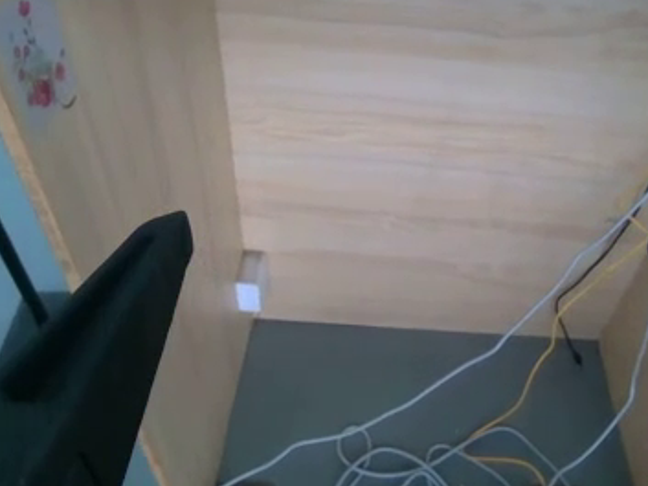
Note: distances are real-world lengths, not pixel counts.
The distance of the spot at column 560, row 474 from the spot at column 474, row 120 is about 64.6 centimeters.
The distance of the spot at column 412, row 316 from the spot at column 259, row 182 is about 43.2 centimeters.
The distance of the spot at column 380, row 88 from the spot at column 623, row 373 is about 71.1 centimeters.
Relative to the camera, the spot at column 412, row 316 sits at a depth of 125.9 centimeters.
